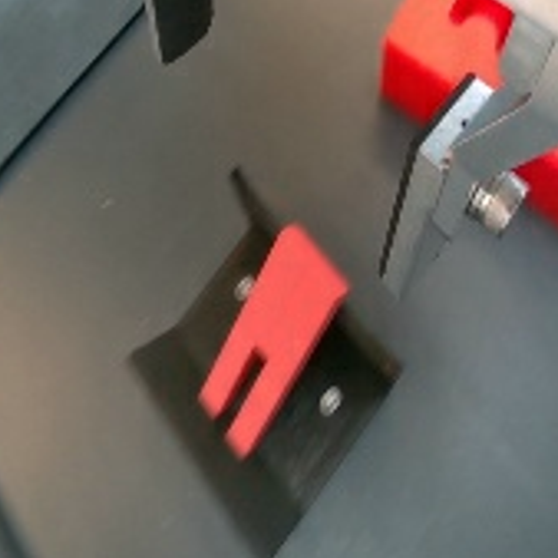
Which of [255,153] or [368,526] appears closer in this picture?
[368,526]

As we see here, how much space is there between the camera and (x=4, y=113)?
1.227 ft

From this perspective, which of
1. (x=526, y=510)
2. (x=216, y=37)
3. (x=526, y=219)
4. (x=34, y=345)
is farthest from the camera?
(x=216, y=37)

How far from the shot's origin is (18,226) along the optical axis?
0.377m

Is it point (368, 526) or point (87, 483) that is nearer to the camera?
point (368, 526)

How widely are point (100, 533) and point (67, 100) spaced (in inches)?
9.48

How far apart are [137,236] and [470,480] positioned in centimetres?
24.6

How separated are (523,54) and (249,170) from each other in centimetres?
27.8

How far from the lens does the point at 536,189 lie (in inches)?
12.54

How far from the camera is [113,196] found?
0.372 meters

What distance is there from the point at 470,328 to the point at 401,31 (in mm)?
144

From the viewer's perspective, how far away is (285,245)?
280 mm

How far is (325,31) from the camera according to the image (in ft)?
1.235

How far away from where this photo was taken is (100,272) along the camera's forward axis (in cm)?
36.2

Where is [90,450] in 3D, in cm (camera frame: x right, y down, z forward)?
(-12.4, 8.5, 33.9)

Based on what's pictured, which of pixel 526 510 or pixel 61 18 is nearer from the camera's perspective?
pixel 526 510

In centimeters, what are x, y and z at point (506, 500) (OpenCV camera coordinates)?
(13.0, 9.4, 30.5)

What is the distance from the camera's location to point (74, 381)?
0.349m

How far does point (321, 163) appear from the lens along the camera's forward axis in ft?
1.172

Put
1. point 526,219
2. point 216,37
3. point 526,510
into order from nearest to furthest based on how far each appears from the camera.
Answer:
point 526,510, point 526,219, point 216,37

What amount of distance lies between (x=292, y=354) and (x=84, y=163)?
208 millimetres

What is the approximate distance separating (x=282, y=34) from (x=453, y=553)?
11.14 inches

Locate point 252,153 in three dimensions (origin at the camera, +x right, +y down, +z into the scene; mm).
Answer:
(-19, -68, 365)
